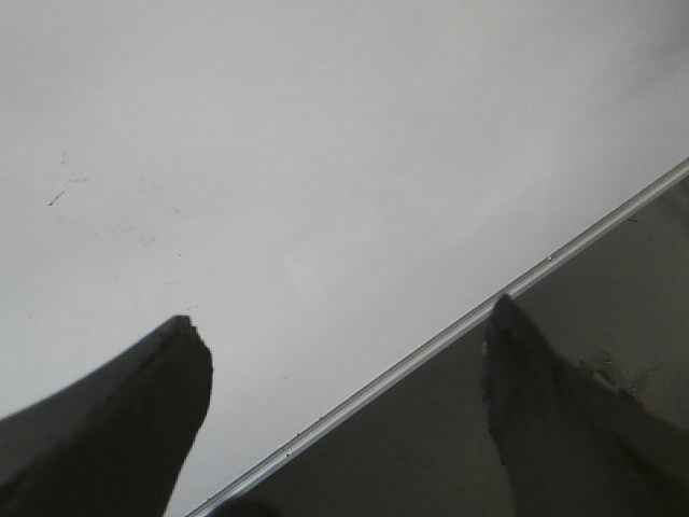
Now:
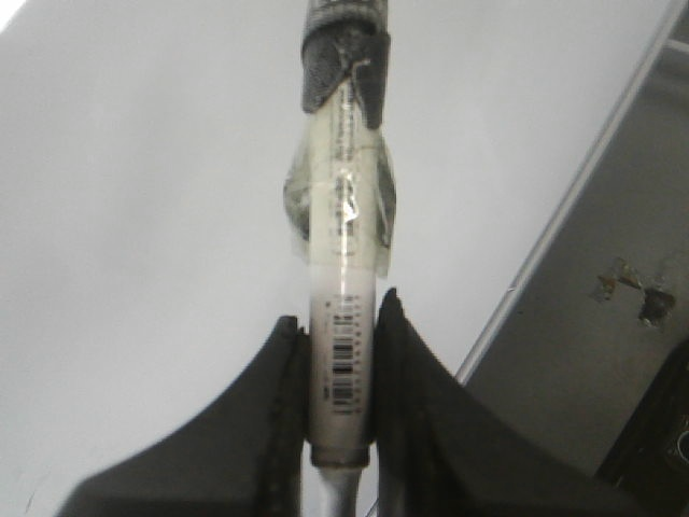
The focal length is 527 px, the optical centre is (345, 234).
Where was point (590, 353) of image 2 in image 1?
hidden
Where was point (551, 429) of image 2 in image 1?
[481, 485]
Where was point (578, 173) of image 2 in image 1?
[652, 181]
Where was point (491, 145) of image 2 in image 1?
[599, 102]
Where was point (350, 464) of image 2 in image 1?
moved
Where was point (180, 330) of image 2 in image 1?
[280, 98]
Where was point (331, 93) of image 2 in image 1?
out of view
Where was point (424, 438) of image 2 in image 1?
on the gripper
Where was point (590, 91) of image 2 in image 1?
out of view
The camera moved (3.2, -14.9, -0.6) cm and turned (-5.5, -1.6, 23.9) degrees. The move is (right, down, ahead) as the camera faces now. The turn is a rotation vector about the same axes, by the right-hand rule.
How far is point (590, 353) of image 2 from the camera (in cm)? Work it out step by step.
Match in image 1: hidden, so can't triangulate
Estimated depth ≈ 104.3 cm
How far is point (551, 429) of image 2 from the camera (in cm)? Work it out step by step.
Match in image 1: (481, 485)
Lens distortion: small
With the camera's turn undone = (481, 485) rotated by (5.5, 1.6, -23.9) degrees = (570, 353)
Disparity in y = 353 − 429 = -76 px
Pixels from centre = 353 − 234 = 119 px
Depth = (focal length × move down − pixels from centre × move ahead) ÷ disparity = (527 × (-14.9) − 119 × (-0.6)) ÷ (-76) = (-7852.3 − (-71.4)) ÷ (-76) = -7780.9 ÷ (-76) = 102.4 cm
